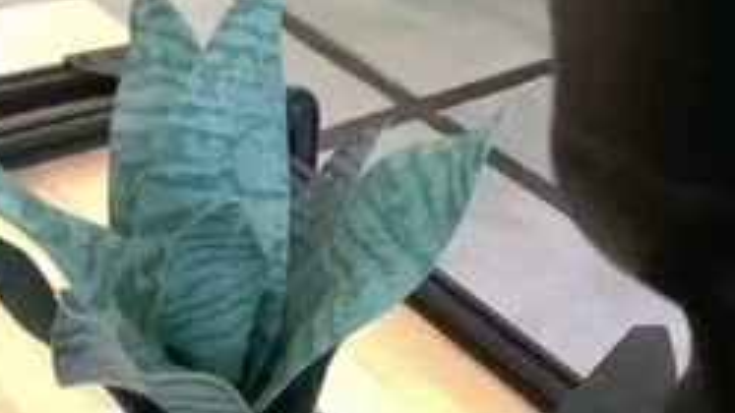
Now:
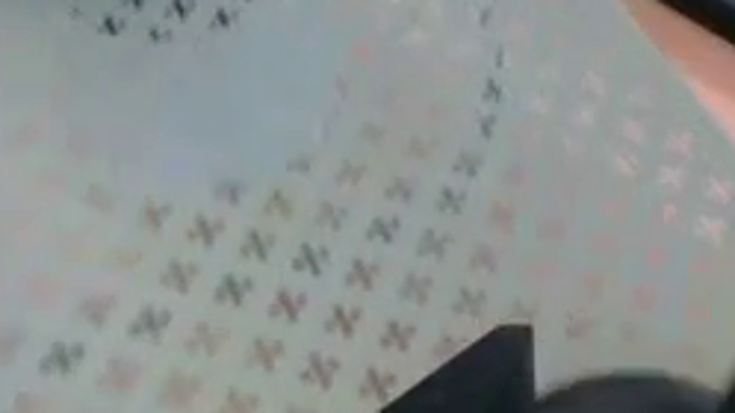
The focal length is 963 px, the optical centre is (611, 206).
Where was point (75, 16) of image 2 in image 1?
out of view
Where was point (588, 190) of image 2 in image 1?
out of view
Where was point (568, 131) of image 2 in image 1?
out of view
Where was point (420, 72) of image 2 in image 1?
out of view
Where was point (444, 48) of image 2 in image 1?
out of view
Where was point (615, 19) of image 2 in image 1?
out of view
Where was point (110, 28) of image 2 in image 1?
out of view
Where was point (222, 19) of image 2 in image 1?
out of view
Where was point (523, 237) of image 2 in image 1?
out of view
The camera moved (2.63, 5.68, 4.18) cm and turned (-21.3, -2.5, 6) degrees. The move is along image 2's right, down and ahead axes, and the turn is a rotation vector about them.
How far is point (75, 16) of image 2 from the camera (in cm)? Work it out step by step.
In image 1: out of view, so can't triangulate
Depth ≈ 21.9 cm
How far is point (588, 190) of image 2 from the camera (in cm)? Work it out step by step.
In image 1: out of view, so can't triangulate
Depth ≈ 21.2 cm
